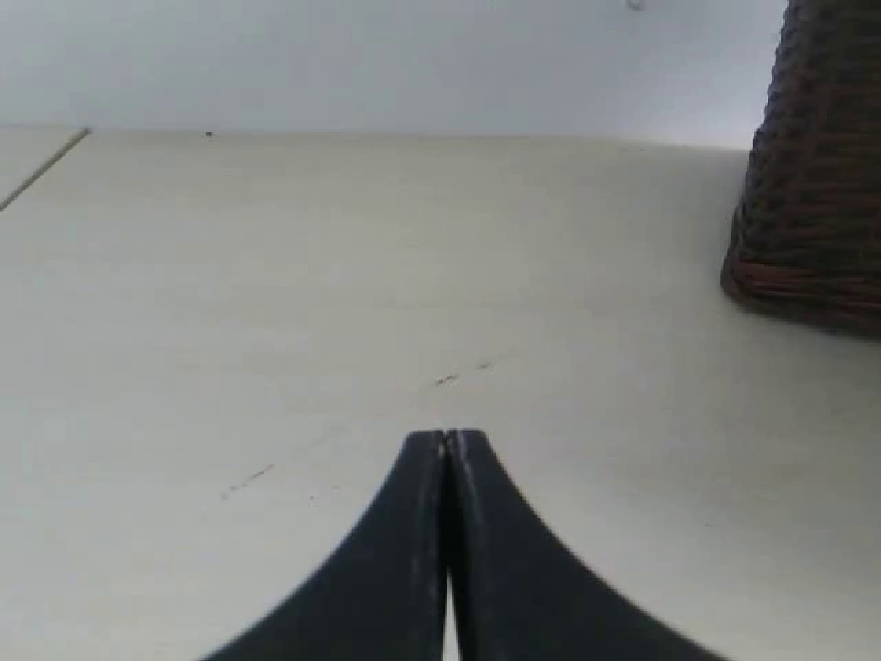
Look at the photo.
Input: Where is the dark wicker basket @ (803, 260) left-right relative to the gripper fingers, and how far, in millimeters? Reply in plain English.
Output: Lining my fingers up with the dark wicker basket @ (803, 260) takes a sideways move of 226 millimeters right.
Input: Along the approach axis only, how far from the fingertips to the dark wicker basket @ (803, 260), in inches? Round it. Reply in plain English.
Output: Looking down the gripper's axis, the fingertips are behind the dark wicker basket @ (803, 260) by 12 inches.
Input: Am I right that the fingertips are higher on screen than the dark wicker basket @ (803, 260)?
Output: No.
